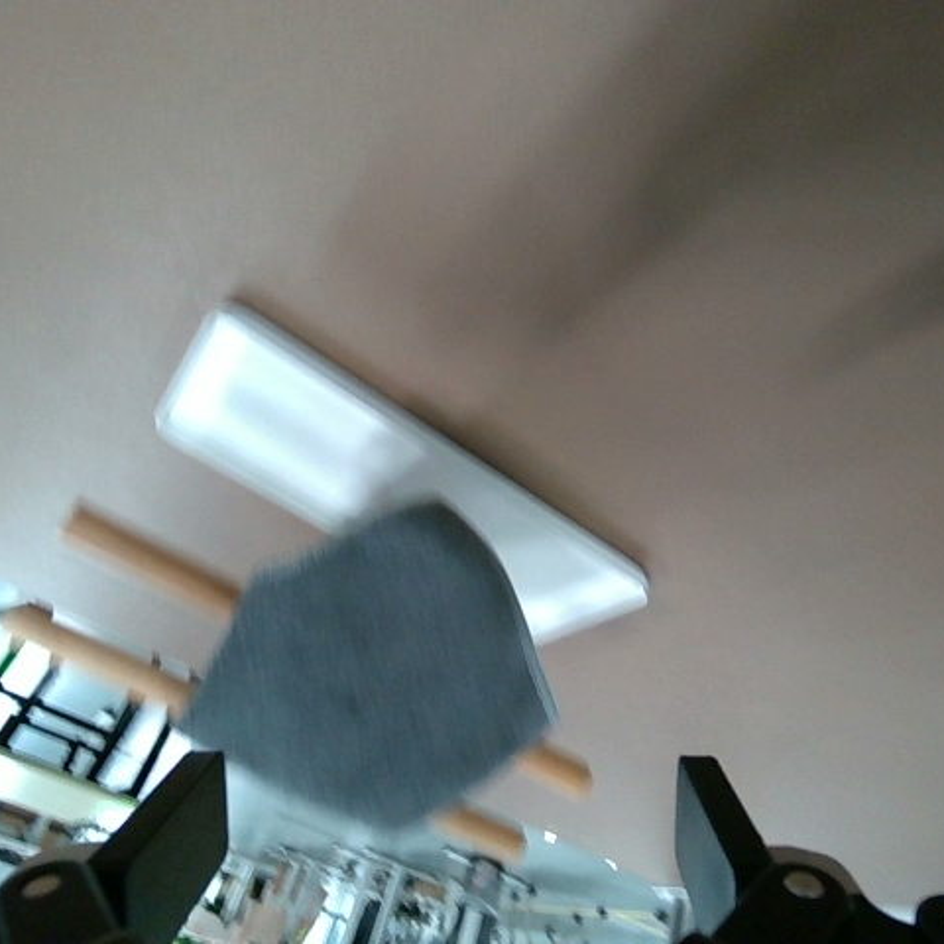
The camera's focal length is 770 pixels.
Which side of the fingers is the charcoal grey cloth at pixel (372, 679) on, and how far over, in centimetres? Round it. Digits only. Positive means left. +4
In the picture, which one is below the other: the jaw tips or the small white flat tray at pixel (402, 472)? the jaw tips
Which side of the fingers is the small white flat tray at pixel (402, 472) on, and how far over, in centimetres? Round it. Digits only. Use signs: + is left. +4
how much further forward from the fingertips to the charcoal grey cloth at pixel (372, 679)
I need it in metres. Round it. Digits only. 0.12
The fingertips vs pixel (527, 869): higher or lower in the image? higher
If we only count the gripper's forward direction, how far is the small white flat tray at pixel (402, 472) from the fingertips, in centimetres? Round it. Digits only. 20
